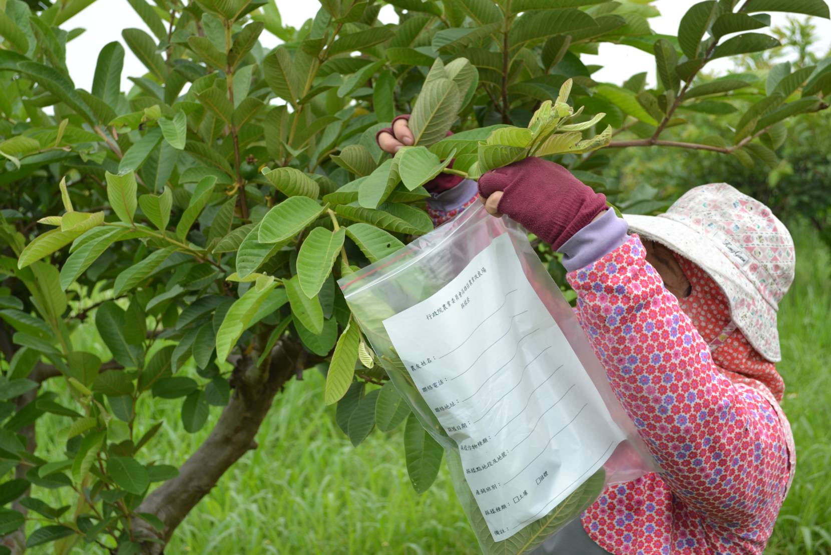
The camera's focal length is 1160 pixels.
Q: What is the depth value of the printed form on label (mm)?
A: 1071 mm
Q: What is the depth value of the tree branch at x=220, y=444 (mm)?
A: 1597 mm
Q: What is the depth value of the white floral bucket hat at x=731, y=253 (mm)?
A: 1288 mm
